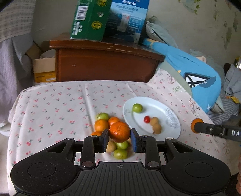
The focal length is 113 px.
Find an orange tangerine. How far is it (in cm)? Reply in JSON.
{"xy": [119, 132], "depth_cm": 14.2}
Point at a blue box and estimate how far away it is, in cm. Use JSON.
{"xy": [128, 19], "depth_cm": 50.2}
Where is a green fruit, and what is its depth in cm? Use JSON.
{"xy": [137, 107], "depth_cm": 34.2}
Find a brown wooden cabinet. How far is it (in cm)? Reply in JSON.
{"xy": [105, 64], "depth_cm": 42.3}
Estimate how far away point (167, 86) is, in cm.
46.4
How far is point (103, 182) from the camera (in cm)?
4.6
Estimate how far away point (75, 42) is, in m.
0.310
